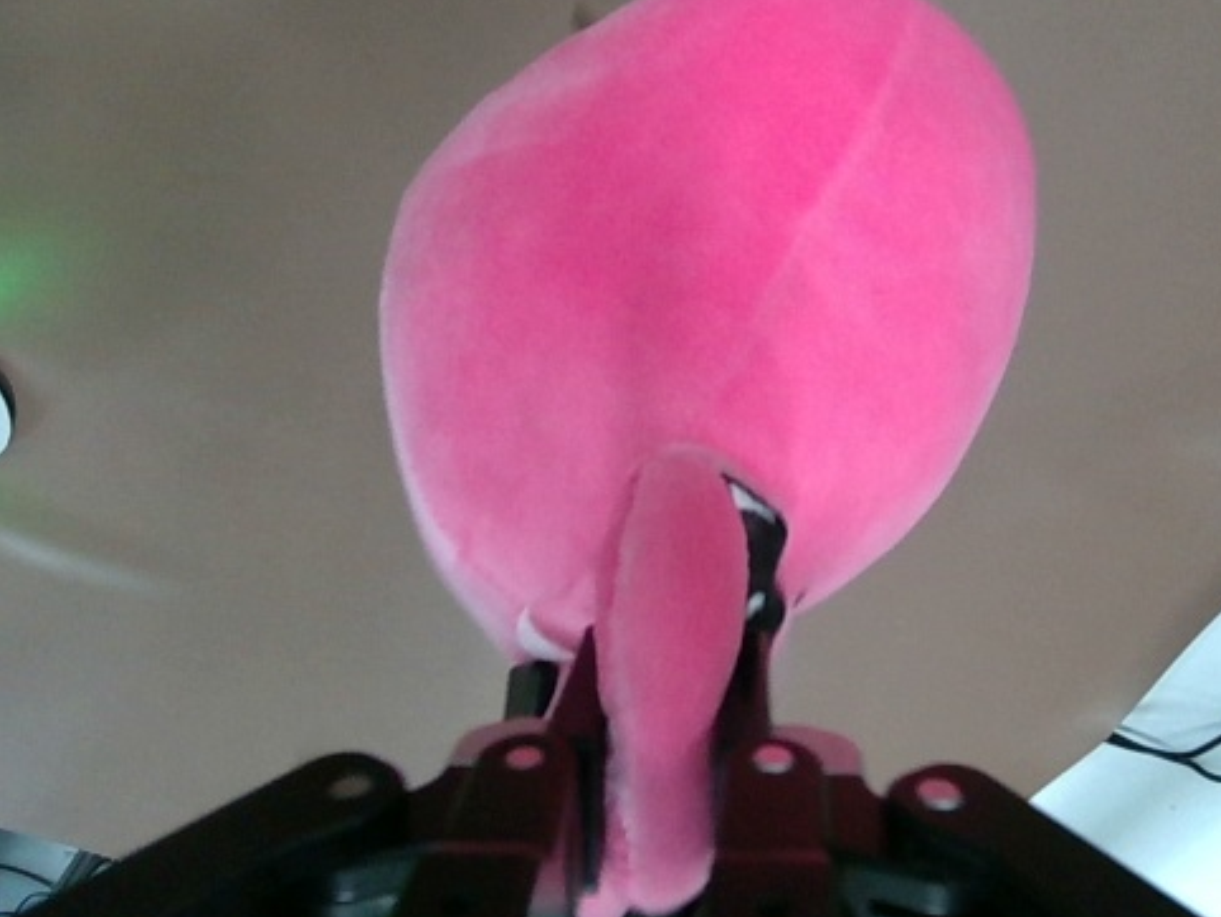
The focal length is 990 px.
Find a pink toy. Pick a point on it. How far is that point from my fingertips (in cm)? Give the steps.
Where the fingertips would meet: pixel (673, 729), depth ≈ 16.4 cm
Pink toy: pixel (718, 246), depth ≈ 19.2 cm
Forward = object depth - fingertip depth = 19.2 - 16.4 = 2.8 cm
Right of the fingertips ≈ 0.7 cm
Down from the fingertips ≈ -8.4 cm
Straight-line distance = √(forward² + right² + down²) = √(2.8² + 0.7² + (-8.4)²) = 8.9 cm
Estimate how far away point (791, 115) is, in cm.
21.6
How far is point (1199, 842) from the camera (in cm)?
94.6
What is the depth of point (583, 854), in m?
0.127
